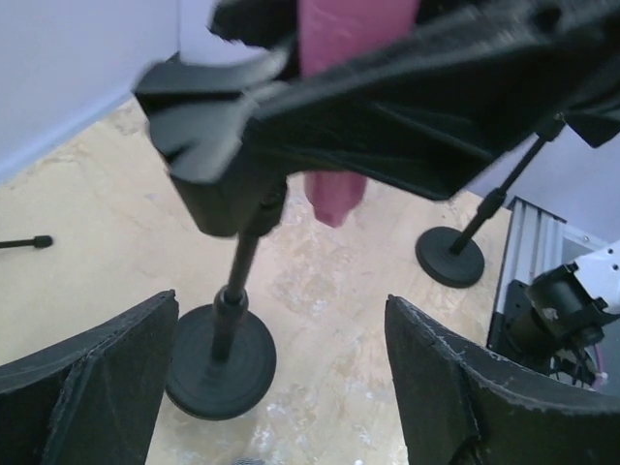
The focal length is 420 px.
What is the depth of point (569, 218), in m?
0.749
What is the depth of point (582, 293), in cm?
45.7
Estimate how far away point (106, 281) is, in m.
0.520
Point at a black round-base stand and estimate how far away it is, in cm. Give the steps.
Position in the image: (452, 268)
Endpoints: (421, 236), (479, 278)
Apparent span = √((479 − 421)² + (278 − 236)²) = 72 px
True span ≈ 10.5 cm
Depth = focal length × true span / apparent span = 420 × 10.5 / 72 = 61.2 cm
